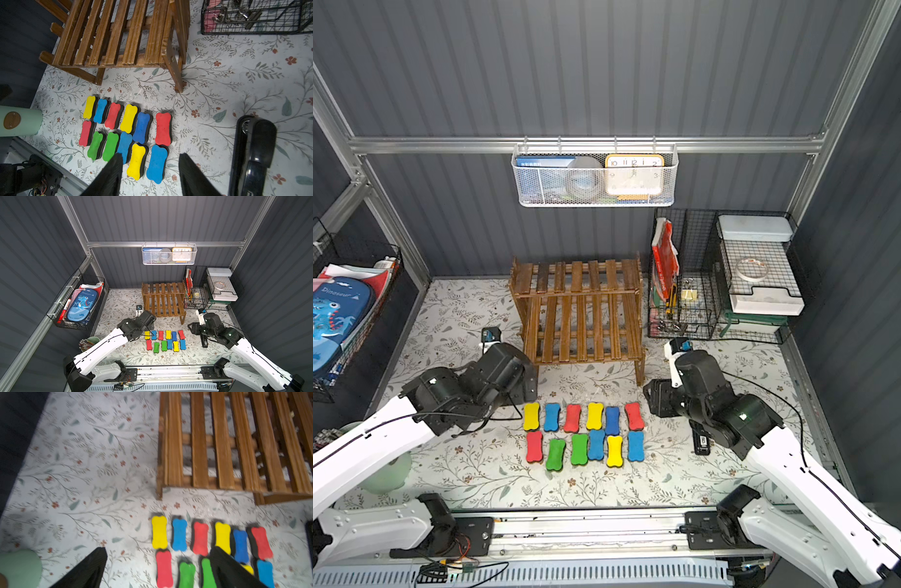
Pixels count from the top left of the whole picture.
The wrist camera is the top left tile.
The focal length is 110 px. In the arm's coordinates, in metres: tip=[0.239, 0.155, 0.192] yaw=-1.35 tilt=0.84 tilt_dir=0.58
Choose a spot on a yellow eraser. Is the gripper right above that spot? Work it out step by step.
Yellow eraser: at (136, 162)
Spot straight below the gripper: (180, 142)
Offset right in the picture ≈ -0.107 m
Offset up in the picture ≈ -0.043 m
Picture right, in the arm's axes = (cos(yaw), sin(yaw)) = (cos(-1.35), sin(-1.35)) = (0.219, -0.976)
Picture up, in the arm's axes = (-sin(yaw), cos(yaw)) = (0.976, 0.219)
Move = offset right × picture right + offset up × picture up = -0.107 × (0.219, -0.976) + (-0.043) × (0.976, 0.219) = (-0.065, 0.095) m
Target = tip + move = (0.239, 0.155) + (-0.065, 0.095) = (0.174, 0.250) m
Length of the move = √((-0.065)² + 0.095²) = 0.115 m
Lined up (within 0.02 m)? 0.115 ≥ 0.02, so no
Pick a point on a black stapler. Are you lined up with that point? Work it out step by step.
Black stapler: at (254, 153)
Spot straight below the gripper: (180, 142)
Offset right in the picture ≈ 0.117 m
Offset up in the picture ≈ -0.006 m
Picture right, in the arm's axes = (cos(yaw), sin(yaw)) = (cos(-1.35), sin(-1.35)) = (0.219, -0.976)
Picture up, in the arm's axes = (-sin(yaw), cos(yaw)) = (0.976, 0.219)
Move = offset right × picture right + offset up × picture up = 0.117 × (0.219, -0.976) + (-0.006) × (0.976, 0.219) = (0.020, -0.116) m
Target = tip + move = (0.239, 0.155) + (0.020, -0.116) = (0.259, 0.039) m
Length of the move = √(0.020² + (-0.116)²) = 0.118 m
Lined up (within 0.02 m)? 0.118 ≥ 0.02, so no
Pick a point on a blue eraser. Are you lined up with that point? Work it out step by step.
Blue eraser: at (157, 164)
Spot straight below the gripper: (180, 142)
Offset right in the picture ≈ -0.054 m
Offset up in the picture ≈ -0.042 m
Picture right, in the arm's axes = (cos(yaw), sin(yaw)) = (cos(-1.35), sin(-1.35)) = (0.219, -0.976)
Picture up, in the arm's axes = (-sin(yaw), cos(yaw)) = (0.976, 0.219)
Move = offset right × picture right + offset up × picture up = -0.054 × (0.219, -0.976) + (-0.042) × (0.976, 0.219) = (-0.053, 0.044) m
Target = tip + move = (0.239, 0.155) + (-0.053, 0.044) = (0.186, 0.199) m
Length of the move = √((-0.053)² + 0.044²) = 0.069 m
Lined up (within 0.02 m)? 0.069 ≥ 0.02, so no
